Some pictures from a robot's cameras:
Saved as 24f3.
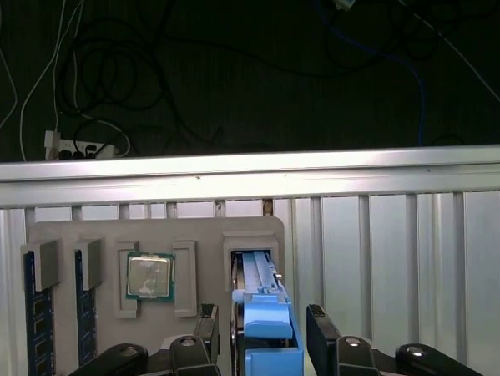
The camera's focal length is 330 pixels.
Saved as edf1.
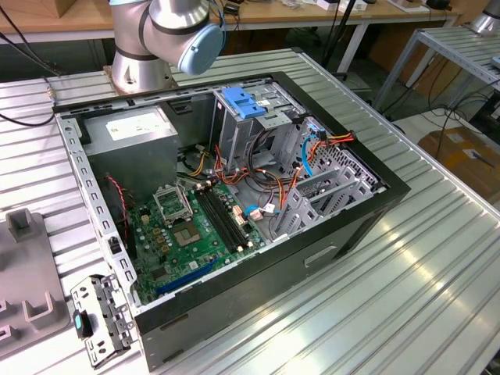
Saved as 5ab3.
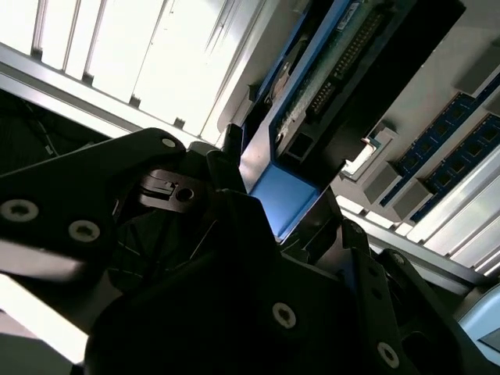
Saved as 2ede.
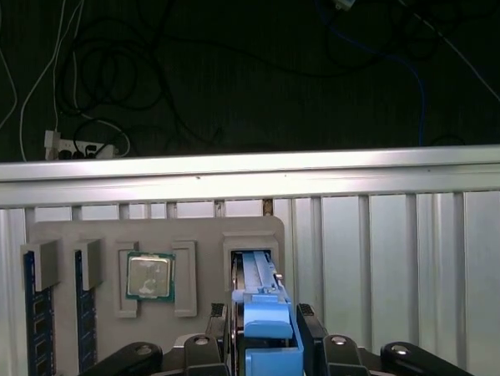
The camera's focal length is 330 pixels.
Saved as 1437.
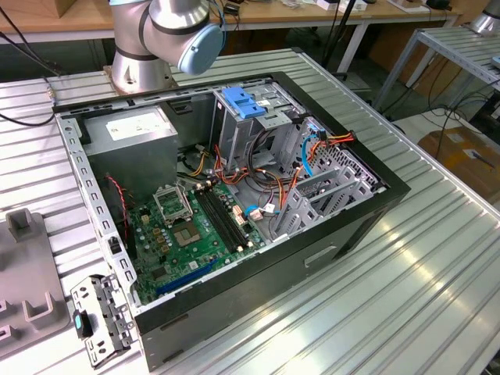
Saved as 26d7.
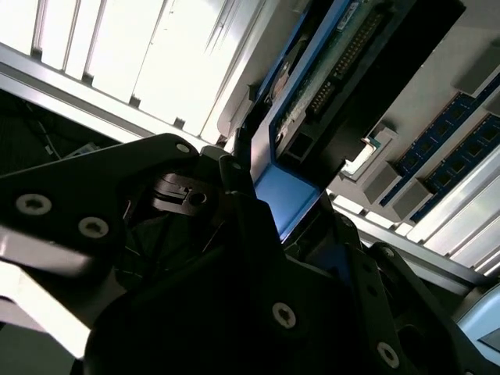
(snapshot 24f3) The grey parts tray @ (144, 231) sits 26.3 centimetres from the camera.
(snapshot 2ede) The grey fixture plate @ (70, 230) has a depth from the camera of 26.2 centimetres.
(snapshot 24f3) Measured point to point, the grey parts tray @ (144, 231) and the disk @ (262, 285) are 13.8 centimetres apart.
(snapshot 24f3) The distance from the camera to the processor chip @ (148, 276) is 25.2 centimetres.
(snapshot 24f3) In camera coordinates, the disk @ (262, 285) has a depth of 15.9 centimetres.
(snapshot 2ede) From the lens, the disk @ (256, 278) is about 17.1 centimetres away.
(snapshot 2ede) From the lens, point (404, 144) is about 111.1 centimetres away.
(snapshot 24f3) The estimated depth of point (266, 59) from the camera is 109.1 centimetres.
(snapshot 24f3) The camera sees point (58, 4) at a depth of 109.0 centimetres.
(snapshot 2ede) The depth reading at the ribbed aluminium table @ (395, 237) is 27.5 centimetres.
